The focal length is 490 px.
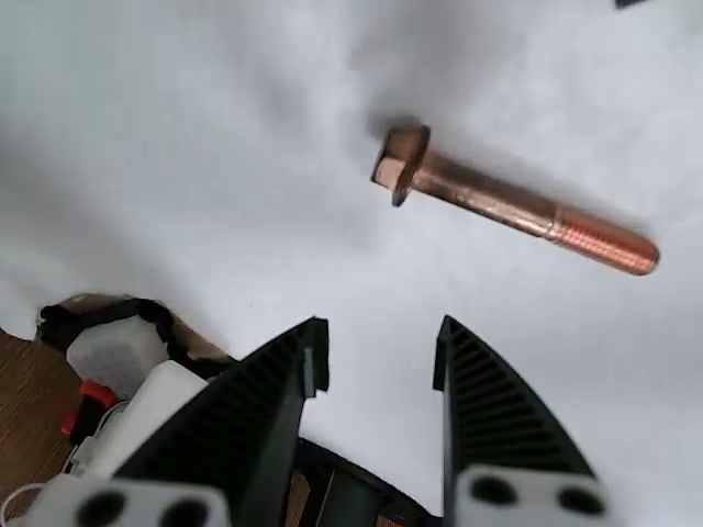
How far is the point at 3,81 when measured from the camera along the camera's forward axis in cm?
16.0

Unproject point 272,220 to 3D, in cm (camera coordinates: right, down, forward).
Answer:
(-2.6, -1.5, 16.6)

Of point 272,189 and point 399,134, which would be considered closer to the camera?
point 399,134

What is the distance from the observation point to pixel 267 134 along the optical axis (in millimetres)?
144

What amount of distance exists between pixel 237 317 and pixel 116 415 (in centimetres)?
6.5

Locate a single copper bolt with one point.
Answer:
(516, 210)

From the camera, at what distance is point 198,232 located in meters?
0.180

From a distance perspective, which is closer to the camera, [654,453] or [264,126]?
[264,126]

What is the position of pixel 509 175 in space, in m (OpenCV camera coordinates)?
(0.041, -0.023, 0.131)

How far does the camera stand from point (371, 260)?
165 millimetres

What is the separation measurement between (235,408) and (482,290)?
9.3cm

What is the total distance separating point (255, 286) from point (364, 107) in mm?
89

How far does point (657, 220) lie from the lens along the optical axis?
0.128 metres

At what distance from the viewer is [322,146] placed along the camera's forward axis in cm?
14.1

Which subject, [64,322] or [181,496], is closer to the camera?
[181,496]

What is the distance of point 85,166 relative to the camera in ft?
0.573

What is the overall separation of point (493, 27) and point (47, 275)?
0.219 meters

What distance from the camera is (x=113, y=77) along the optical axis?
146 mm
